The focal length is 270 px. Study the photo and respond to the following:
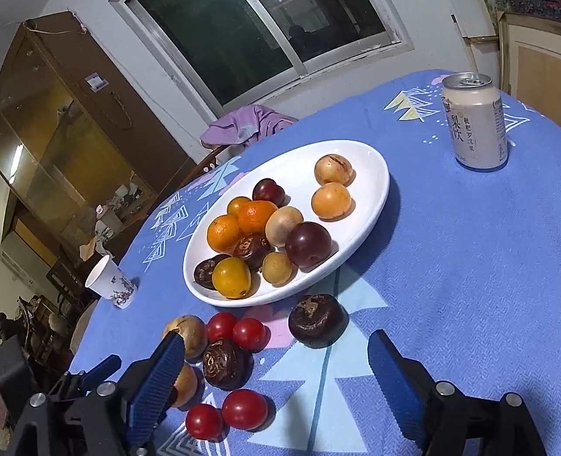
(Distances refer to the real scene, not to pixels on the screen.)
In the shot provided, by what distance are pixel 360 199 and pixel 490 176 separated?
14.2 centimetres

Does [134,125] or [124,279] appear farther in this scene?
[134,125]

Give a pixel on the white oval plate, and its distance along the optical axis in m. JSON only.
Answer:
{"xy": [367, 174], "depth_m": 0.279}

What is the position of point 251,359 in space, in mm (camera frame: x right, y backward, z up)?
(-24, -202, -108)

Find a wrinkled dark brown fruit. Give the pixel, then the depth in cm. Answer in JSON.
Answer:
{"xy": [316, 320], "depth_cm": 17.4}

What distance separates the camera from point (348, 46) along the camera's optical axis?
112.5 cm

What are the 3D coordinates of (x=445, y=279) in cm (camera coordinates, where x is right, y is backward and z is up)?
(11.8, -16.3, -3.4)

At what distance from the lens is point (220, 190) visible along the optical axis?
20.64 inches

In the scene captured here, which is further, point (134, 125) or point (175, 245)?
point (134, 125)

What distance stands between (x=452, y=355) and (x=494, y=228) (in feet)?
0.363

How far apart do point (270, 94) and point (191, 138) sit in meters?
0.514

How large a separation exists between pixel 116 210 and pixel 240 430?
66.52 inches

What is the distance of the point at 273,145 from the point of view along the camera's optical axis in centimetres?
53.6

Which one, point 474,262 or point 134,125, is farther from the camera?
point 134,125

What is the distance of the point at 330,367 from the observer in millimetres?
164

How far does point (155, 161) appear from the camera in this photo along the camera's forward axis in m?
1.275

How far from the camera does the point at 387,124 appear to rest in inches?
14.70

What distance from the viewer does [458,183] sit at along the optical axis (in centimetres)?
22.1

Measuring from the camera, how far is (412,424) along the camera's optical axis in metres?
0.060
